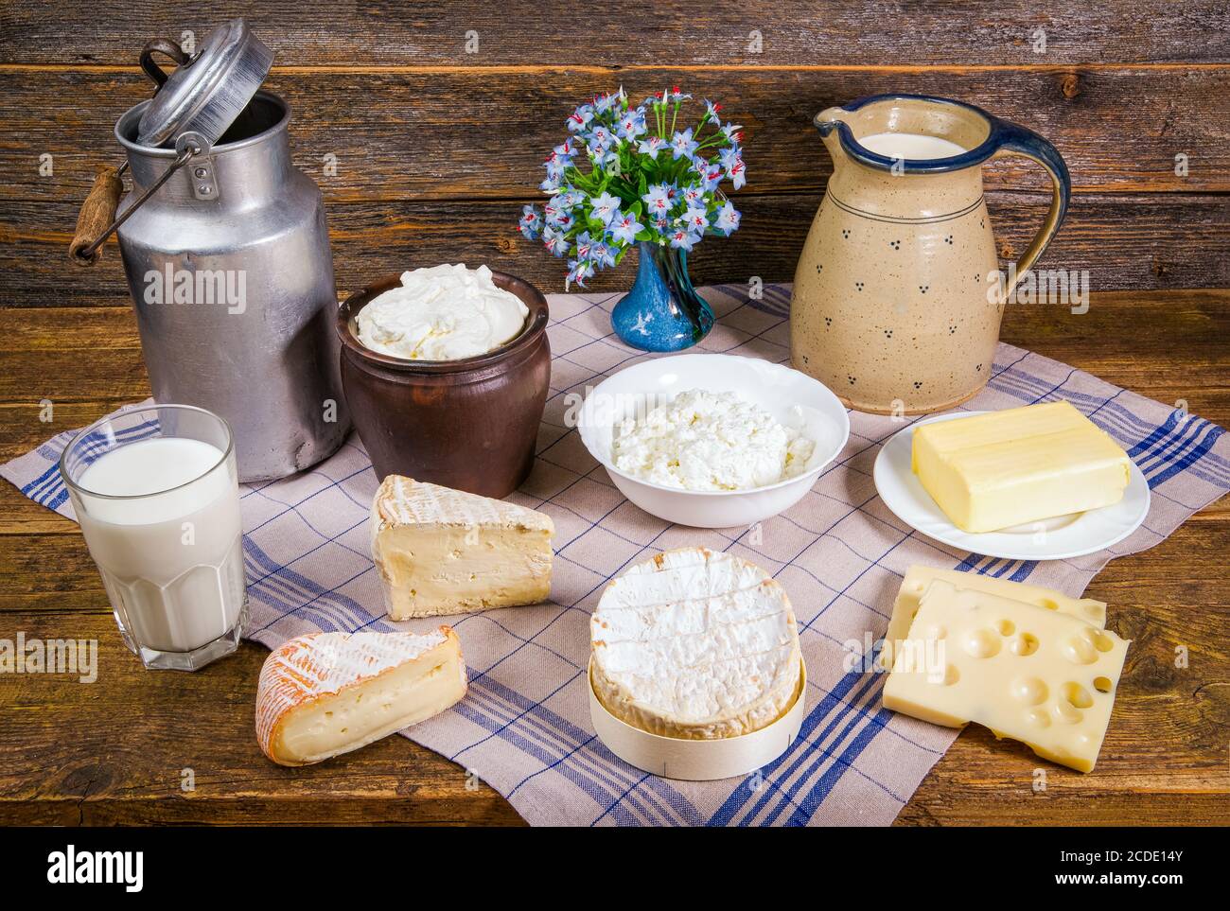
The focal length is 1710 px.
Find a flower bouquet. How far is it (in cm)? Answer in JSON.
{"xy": [641, 206], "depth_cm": 115.6}
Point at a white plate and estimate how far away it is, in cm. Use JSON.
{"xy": [1005, 538], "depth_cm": 102.5}
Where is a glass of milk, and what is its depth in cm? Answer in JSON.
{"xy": [164, 530], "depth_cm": 91.9}
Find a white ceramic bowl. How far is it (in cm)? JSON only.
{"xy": [716, 378], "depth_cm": 113.6}
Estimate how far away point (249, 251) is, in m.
1.018
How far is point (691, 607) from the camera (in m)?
0.930
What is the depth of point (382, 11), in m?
1.201
